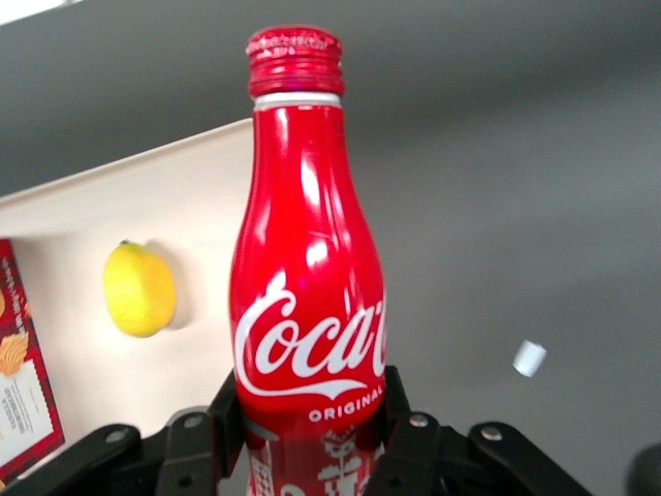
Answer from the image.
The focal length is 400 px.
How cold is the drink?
I can't tell its temperature from the photo.
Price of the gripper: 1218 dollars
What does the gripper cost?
1218 dollars
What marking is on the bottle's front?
White cursive brand lettering
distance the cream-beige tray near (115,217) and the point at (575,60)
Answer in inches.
~17.7 inches
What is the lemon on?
The lemon is on the cream tray.
